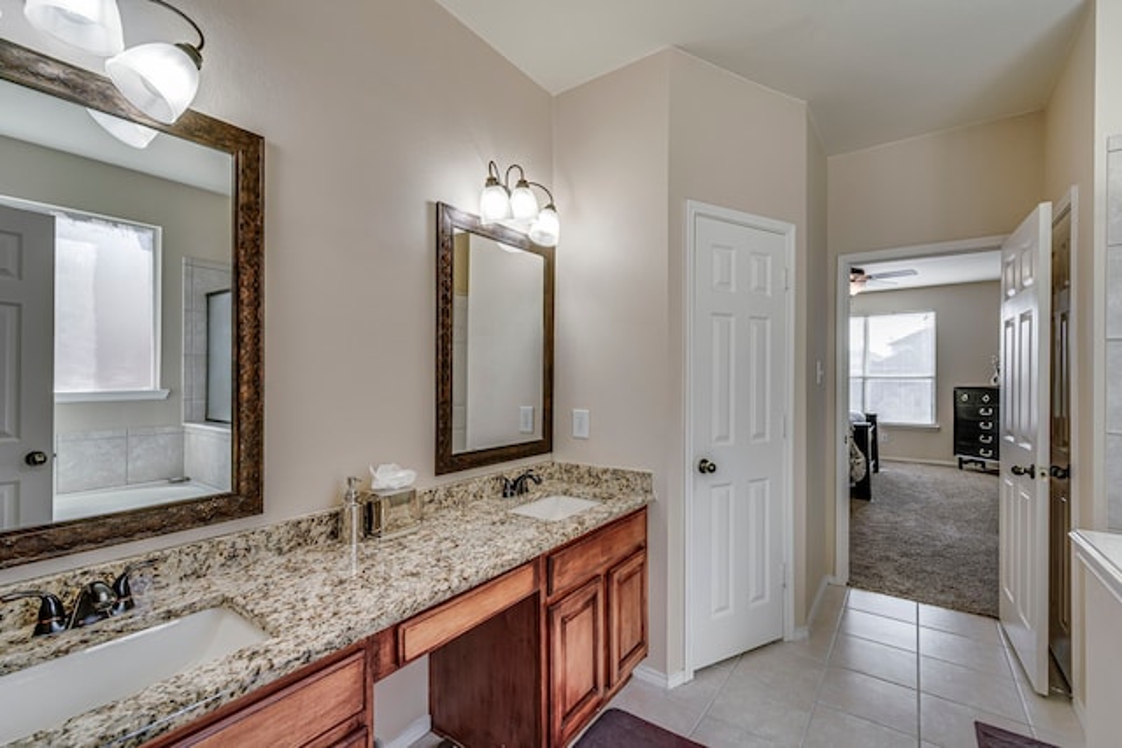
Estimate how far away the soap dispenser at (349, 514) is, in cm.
154.2
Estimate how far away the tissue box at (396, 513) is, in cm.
166.4
